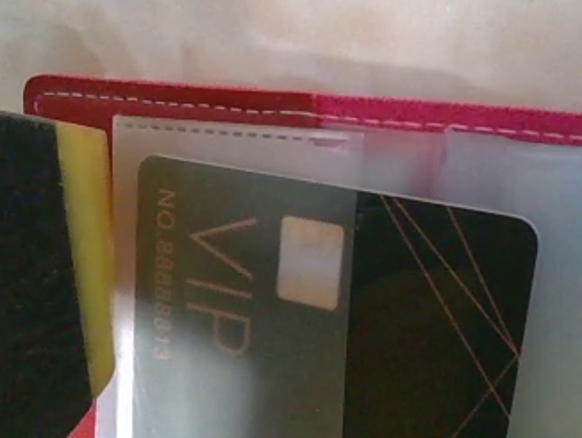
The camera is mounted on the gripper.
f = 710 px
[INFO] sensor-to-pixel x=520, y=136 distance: 8.3 centimeters
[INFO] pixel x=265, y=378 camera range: 9.9 centimeters
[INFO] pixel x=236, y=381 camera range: 10.1 centimeters
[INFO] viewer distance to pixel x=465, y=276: 8.4 centimeters
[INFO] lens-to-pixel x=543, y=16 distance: 8.4 centimeters
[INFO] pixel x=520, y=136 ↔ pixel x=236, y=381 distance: 5.2 centimeters
